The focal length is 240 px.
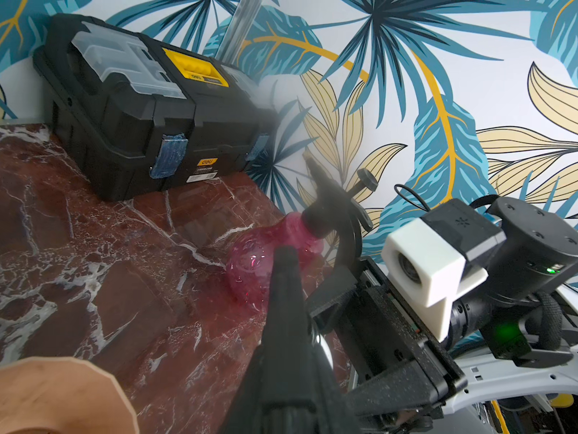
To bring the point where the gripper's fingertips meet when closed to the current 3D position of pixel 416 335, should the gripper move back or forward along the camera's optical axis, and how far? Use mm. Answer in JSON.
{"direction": "forward", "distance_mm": 67}

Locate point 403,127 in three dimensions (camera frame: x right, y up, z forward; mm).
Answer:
(267, 196, 566)

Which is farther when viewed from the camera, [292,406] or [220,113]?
[220,113]

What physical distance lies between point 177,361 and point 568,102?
779 millimetres

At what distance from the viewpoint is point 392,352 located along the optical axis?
0.549ft

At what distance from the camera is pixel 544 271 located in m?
0.159

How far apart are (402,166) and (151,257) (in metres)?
0.568

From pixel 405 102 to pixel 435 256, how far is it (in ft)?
1.775

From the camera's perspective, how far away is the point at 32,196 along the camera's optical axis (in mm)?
333

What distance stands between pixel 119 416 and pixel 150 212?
31.0 centimetres

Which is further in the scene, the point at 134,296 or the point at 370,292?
the point at 134,296

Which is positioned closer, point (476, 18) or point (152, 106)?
point (152, 106)

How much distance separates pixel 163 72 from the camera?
0.380 metres

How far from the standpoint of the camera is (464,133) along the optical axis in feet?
1.727

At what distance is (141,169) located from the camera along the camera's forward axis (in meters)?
0.370

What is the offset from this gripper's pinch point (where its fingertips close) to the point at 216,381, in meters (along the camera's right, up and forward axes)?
(-0.103, -0.169, 0.250)

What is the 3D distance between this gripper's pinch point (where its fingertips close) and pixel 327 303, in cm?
9.0

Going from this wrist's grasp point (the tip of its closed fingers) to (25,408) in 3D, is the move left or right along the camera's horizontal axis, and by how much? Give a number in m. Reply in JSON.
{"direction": "left", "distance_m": 0.231}

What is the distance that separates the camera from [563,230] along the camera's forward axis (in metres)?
0.174

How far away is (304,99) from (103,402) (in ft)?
2.106

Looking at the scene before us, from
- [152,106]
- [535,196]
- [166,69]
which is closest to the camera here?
[152,106]

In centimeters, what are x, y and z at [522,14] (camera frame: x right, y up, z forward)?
(41.8, 33.9, 43.4)

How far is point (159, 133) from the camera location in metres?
0.341

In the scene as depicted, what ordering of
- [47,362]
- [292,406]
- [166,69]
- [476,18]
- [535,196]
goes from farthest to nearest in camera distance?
[535,196]
[476,18]
[166,69]
[47,362]
[292,406]

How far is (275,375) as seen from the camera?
0.069 meters

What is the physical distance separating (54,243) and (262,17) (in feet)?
2.067

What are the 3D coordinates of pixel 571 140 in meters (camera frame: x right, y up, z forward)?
(0.540, 0.137, 0.466)
